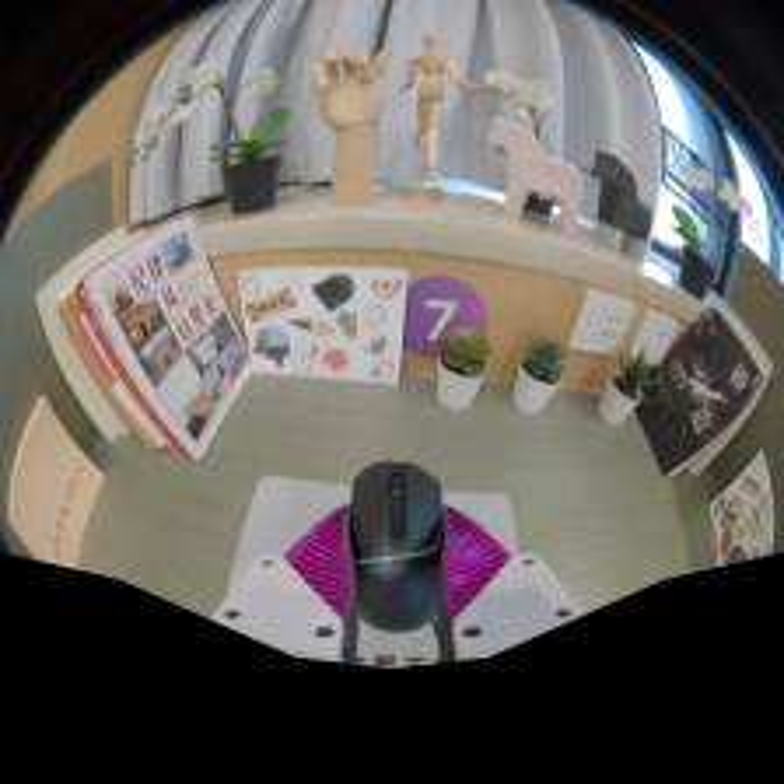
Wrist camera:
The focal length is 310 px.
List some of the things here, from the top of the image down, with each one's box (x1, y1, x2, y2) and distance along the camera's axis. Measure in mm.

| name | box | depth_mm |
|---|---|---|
| pink horse figurine | [486, 116, 584, 234] | 279 |
| red and white book | [77, 217, 248, 458] | 236 |
| white sticker sheet | [238, 266, 406, 385] | 357 |
| purple round sign | [402, 276, 486, 357] | 344 |
| white wall socket | [567, 290, 634, 354] | 318 |
| small potted succulent | [438, 329, 490, 410] | 332 |
| small potted succulent | [511, 340, 567, 413] | 332 |
| small potted succulent | [598, 350, 654, 424] | 339 |

